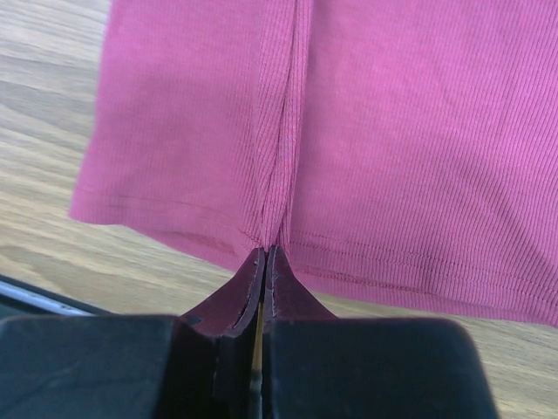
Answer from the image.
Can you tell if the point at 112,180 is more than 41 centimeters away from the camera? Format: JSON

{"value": false}

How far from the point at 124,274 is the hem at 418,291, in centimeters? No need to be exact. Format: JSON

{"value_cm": 16}

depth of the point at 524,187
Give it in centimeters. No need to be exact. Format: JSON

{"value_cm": 15}

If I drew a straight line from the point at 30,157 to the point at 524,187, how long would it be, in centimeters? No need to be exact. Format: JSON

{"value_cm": 25}

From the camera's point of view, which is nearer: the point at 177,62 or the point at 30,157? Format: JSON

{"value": "point at 177,62"}

